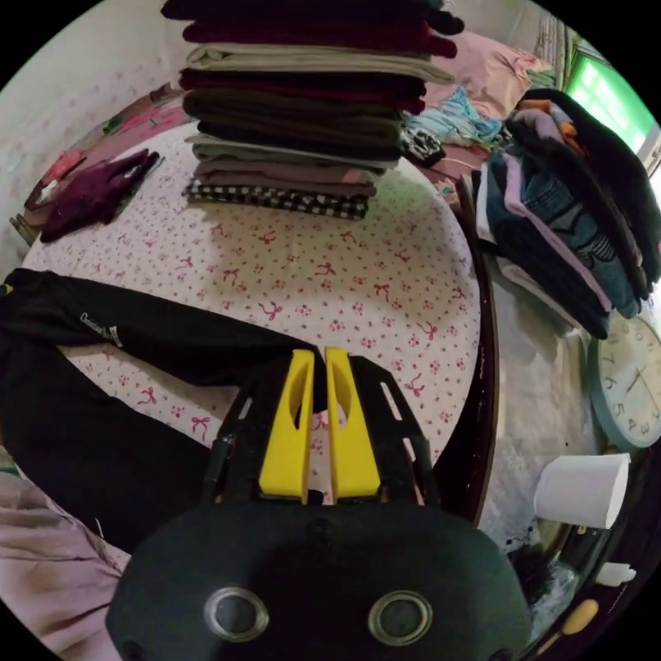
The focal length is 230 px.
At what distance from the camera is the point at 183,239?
1.264ft

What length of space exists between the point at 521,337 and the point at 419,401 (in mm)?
243

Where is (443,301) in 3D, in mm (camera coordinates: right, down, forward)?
(207, -57, 395)

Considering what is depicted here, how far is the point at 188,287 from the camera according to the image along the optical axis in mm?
347

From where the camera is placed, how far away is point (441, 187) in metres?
0.696

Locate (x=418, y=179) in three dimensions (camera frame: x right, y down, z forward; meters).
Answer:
(0.248, -0.425, 0.552)

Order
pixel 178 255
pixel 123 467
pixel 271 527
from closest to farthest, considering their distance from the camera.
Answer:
pixel 271 527 → pixel 123 467 → pixel 178 255

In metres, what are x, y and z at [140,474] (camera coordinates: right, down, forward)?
(-0.270, 0.199, 0.215)

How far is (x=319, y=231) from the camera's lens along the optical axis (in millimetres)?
420

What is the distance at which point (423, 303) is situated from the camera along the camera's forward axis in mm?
386

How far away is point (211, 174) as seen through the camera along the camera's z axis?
37.2cm

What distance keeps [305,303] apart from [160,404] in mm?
273

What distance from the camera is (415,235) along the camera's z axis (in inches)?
17.79

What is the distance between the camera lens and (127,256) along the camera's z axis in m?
0.360

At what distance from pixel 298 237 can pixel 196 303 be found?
21.6 cm

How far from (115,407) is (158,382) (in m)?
0.089

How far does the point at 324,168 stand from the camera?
14.59 inches

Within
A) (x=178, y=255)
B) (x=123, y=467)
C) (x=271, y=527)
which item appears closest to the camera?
(x=271, y=527)

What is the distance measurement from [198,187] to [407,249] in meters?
0.452

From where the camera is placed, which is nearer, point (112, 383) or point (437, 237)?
point (112, 383)

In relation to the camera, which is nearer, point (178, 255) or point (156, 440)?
point (156, 440)

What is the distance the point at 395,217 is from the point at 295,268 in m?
0.260

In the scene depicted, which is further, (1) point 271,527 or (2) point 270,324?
(2) point 270,324
